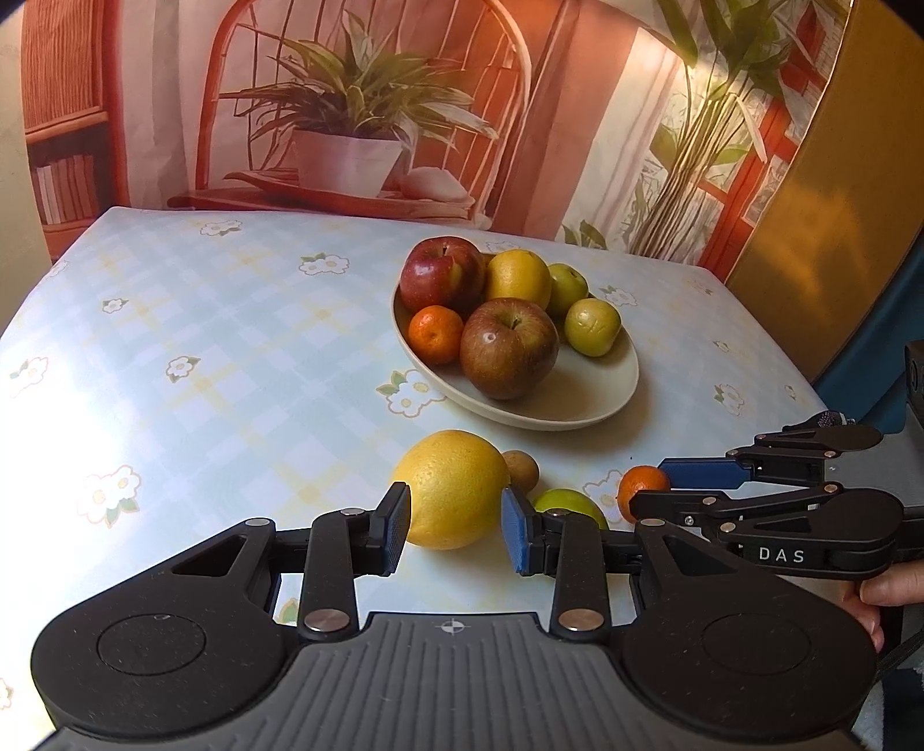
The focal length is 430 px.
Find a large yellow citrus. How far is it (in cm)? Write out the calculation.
Position in the image: (457, 475)
Opposite edges: (439, 431), (467, 544)
Apparent size = √((467 - 439)² + (544 - 431)²) = 116 px
Actual size ≈ 5.5 cm
Distance = focal length × actual size / apparent size = 430 × 5.5 / 116 = 20.4 cm
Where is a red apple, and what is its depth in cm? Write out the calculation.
Position in the image: (508, 350)
Opposite edges: (471, 381), (544, 310)
Apparent size = √((544 - 471)² + (381 - 310)²) = 102 px
Actual size ≈ 6.5 cm
Distance = focal length × actual size / apparent size = 430 × 6.5 / 102 = 27.4 cm
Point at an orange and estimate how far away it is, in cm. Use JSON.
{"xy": [640, 478], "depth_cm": 22.6}
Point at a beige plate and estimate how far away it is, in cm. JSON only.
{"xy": [582, 392], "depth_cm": 31.8}
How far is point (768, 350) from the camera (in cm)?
47.3
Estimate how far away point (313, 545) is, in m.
0.085
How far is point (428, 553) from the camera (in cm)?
21.2
